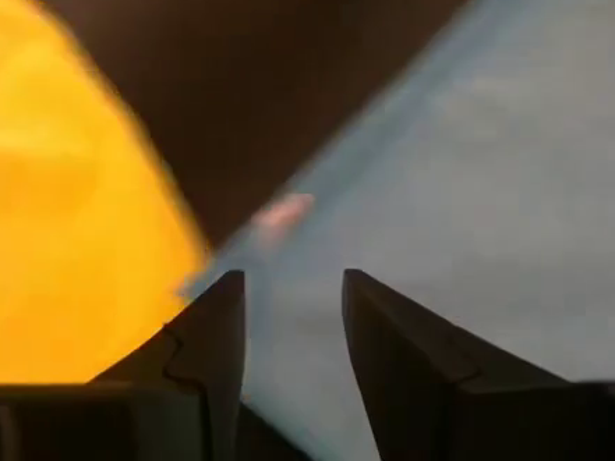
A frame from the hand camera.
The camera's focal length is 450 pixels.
How far does the arm still need to advance before the fingertips are even with the yellow towel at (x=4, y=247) in millimetres? Reply in plain English.

Only counting the approach direction, the yellow towel is forward of the fingertip plane by 61 millimeters.

left or right of the jaws: the yellow towel
Reply in plain English.

With respect to the fingers, the yellow towel is located on the left.

